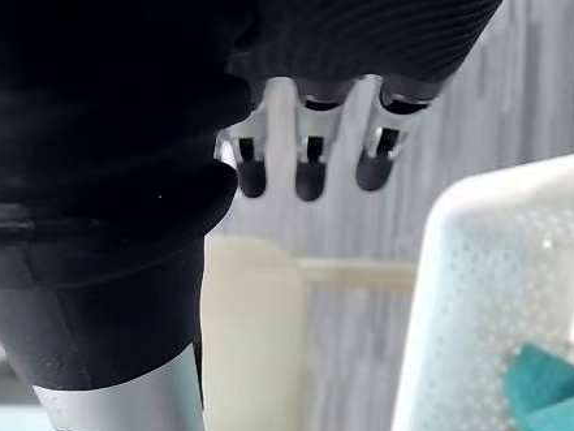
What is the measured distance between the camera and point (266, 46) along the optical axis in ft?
0.250

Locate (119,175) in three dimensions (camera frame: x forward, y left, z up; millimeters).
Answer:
(50, 21, 5)

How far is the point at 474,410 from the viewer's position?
0.233m

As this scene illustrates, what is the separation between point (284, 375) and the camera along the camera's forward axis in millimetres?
373

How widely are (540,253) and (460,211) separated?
64 millimetres

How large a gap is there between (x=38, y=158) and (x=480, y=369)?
0.262 metres

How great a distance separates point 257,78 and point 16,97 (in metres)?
0.053

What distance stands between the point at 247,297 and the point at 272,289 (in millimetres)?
25

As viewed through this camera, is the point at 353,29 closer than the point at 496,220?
Yes

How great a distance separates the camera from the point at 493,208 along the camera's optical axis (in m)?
0.224

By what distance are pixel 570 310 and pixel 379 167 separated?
19.1cm

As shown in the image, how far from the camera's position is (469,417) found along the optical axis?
0.762ft

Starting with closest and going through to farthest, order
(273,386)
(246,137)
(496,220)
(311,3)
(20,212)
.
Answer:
(20,212) < (311,3) < (246,137) < (496,220) < (273,386)

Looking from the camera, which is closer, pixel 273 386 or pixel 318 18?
pixel 318 18

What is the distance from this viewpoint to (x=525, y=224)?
231 millimetres

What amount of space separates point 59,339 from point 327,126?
0.106 meters

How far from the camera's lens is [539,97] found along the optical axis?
0.814 meters

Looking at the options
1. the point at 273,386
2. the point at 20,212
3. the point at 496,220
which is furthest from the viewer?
the point at 273,386

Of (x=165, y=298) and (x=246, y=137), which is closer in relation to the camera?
(x=165, y=298)

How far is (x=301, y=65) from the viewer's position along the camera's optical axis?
0.088 m

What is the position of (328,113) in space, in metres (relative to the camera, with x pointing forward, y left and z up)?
(0.131, -0.014, 0.033)

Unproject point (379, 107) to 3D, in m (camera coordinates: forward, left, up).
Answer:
(0.130, -0.030, 0.035)

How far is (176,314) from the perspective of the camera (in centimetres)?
6.4
